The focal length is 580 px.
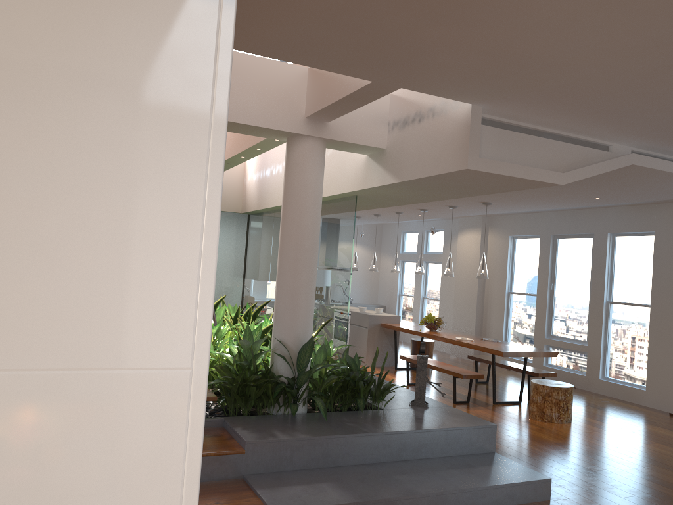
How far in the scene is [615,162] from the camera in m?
4.54

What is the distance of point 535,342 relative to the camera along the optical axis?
9.61 meters

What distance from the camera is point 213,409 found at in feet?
15.0

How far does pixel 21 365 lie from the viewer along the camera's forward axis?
0.96 m

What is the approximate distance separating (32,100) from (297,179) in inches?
146

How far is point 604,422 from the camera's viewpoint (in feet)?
21.8

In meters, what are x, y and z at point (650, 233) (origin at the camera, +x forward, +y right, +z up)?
(7.95, 4.28, 0.26)

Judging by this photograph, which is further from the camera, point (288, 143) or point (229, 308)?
point (229, 308)

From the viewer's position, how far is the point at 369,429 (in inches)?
169

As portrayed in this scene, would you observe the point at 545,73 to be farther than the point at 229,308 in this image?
No

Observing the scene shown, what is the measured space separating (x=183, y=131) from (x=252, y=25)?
204 centimetres

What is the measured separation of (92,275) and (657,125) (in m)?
4.24

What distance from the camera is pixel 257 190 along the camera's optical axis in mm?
8139

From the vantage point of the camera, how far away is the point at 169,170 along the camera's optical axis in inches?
42.0

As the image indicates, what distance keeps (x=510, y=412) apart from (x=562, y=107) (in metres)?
4.12

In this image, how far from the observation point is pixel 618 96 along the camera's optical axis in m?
3.57

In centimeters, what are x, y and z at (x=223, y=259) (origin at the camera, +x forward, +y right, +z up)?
(879, -171, -10)

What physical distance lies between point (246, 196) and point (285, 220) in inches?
160

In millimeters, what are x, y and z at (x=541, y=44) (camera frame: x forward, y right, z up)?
(2875, 1010, 1026)

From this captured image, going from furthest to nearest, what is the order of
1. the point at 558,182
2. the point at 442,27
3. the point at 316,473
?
the point at 558,182 > the point at 316,473 > the point at 442,27

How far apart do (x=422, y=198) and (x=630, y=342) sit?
14.6 feet

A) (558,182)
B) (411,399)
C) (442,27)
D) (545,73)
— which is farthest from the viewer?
(411,399)
